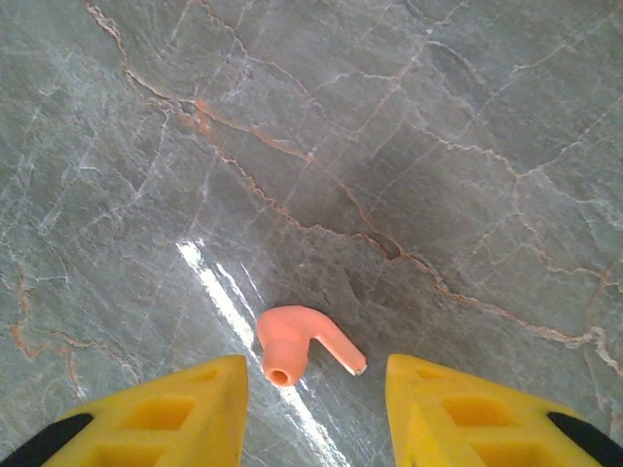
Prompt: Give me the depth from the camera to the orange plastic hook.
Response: 4.1 inches.

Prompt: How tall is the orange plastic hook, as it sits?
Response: 0.7 inches.

